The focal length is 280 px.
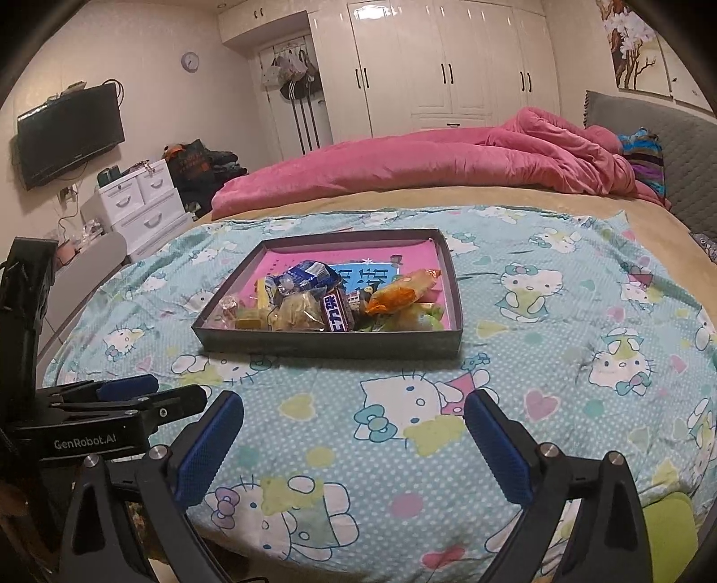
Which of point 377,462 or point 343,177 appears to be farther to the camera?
point 343,177

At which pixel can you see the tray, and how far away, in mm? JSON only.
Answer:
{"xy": [331, 345], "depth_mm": 261}

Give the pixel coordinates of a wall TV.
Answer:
(70, 132)

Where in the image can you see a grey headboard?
(650, 116)

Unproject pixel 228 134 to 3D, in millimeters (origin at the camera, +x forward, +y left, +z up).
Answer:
(2139, 1294, 1824)

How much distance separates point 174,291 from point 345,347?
37.7 centimetres

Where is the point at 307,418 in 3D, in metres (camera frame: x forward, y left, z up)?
(0.224, 0.041, -0.091)

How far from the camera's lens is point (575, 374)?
0.625 ft

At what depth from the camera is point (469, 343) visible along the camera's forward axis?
0.849 feet

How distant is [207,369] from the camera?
0.28m

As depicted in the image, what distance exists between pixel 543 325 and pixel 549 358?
5.2 centimetres

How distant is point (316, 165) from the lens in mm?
735

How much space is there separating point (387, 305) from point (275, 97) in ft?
11.86

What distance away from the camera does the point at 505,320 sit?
273 mm

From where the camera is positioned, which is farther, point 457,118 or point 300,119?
point 300,119

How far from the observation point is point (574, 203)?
539 millimetres

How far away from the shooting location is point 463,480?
156 millimetres

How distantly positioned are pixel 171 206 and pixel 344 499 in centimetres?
180.6

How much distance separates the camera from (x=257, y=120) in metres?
2.60

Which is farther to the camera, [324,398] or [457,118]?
[457,118]
